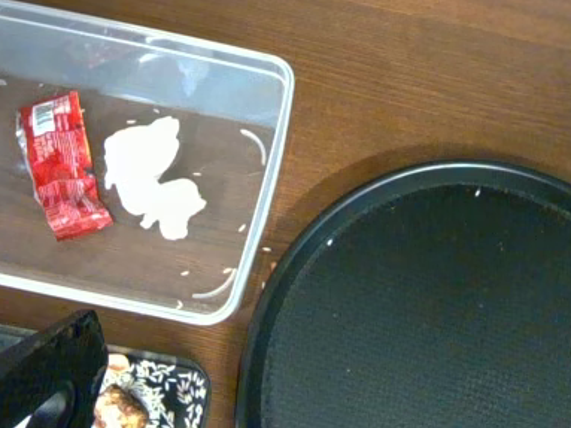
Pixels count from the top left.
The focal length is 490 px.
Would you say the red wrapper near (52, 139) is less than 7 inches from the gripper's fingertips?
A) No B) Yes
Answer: A
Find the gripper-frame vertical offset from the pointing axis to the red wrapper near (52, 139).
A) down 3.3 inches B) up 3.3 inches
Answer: A
